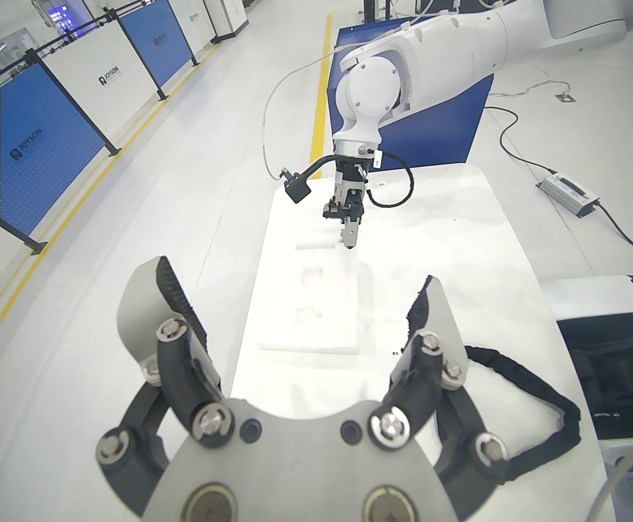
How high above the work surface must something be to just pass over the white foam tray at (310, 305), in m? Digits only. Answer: 0.039
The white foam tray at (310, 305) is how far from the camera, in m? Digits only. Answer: 0.483
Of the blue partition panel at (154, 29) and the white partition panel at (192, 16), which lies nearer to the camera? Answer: blue partition panel
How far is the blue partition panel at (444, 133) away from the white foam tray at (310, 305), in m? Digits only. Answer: 0.621
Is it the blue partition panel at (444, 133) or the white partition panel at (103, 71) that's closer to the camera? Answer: blue partition panel
